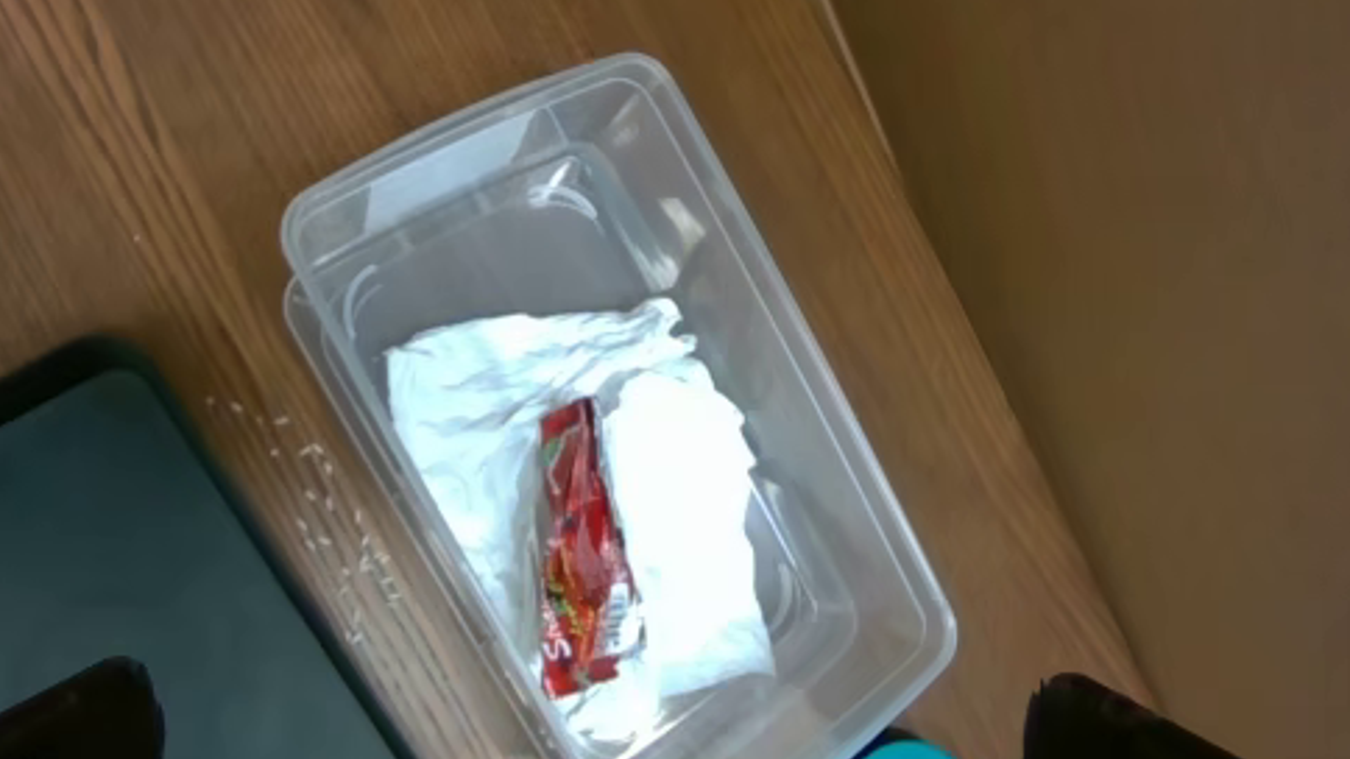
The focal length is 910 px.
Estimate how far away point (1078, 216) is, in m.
0.482
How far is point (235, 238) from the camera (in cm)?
43.2
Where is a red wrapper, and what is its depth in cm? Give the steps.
Location: (589, 609)
Edge pixels: (591, 400), (591, 685)
Size in pixels = 685 - 400 = 285 px
Actual size ≈ 13.1 cm
Depth = focal length * actual size / size in pixels = 910 * 13.1 / 285 = 41.8 cm
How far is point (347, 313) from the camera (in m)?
0.442
